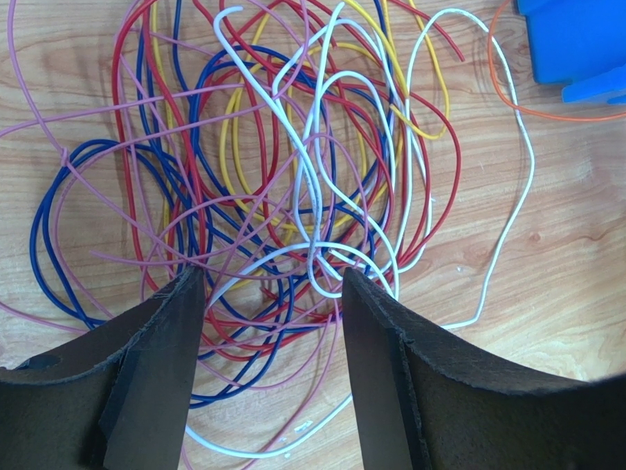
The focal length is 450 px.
To put the blue plastic bin seen at <614, 21> dead centre, is aiming the camera a bit more to the left the correct fix?

No.

Once the photo is flipped left to right, which side of the frame holds the blue plastic bin seen at <614, 21>, right or left?

Left.

